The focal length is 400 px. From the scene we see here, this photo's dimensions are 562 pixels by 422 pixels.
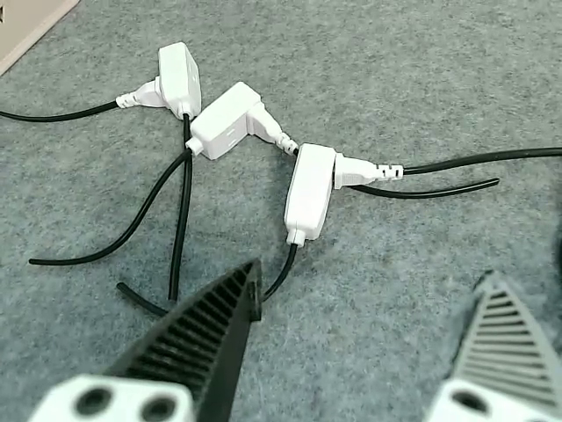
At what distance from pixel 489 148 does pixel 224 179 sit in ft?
0.540

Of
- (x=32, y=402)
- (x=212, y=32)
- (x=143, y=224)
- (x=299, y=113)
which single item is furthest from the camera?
(x=212, y=32)

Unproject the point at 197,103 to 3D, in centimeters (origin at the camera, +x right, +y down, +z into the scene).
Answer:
(-5.8, -7.6, 27.9)

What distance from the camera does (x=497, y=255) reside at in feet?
0.685

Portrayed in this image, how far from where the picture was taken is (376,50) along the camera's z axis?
298mm

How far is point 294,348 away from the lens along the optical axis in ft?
0.643

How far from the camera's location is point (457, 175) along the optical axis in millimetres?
235

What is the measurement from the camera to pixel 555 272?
7.92 inches

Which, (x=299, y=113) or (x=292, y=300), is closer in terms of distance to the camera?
(x=292, y=300)

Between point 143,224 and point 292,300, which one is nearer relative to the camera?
point 292,300

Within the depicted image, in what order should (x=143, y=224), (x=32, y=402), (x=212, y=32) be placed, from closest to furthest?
(x=32, y=402) < (x=143, y=224) < (x=212, y=32)

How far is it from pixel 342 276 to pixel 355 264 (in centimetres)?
1.0

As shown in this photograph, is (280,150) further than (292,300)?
Yes

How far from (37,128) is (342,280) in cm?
24.7

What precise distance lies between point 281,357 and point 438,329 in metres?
0.078

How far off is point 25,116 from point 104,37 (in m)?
0.097

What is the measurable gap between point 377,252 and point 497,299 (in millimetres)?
116

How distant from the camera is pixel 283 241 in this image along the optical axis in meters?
0.227

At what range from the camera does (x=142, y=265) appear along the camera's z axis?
0.751 feet

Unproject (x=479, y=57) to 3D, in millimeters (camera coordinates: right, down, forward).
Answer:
(142, -109, 282)

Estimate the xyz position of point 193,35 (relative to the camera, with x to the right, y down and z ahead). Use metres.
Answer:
(-0.071, -0.146, 0.332)

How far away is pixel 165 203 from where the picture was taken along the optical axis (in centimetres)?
24.9

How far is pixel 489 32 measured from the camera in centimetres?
29.4
